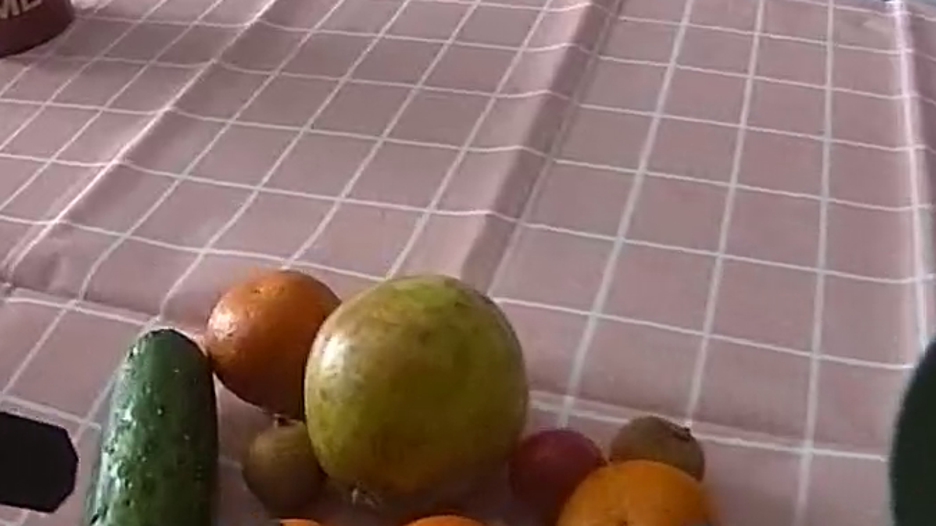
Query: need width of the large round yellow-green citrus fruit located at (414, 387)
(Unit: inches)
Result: 2.4 in
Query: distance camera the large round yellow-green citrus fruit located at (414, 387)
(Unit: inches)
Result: 10.5 in
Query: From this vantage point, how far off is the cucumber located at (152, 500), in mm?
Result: 264 mm
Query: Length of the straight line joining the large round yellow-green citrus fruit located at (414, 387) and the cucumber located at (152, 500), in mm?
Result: 77 mm
